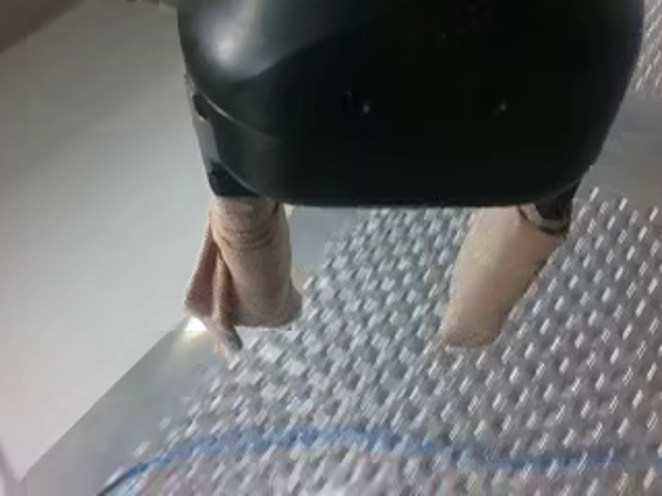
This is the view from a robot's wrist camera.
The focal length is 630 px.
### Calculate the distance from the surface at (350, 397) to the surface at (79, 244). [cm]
26.0 cm

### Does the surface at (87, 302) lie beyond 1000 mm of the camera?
No

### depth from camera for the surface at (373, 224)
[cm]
45.3 cm

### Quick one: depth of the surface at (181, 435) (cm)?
36.3 cm

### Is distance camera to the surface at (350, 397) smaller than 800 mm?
Yes

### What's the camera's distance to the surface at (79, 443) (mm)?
371 mm

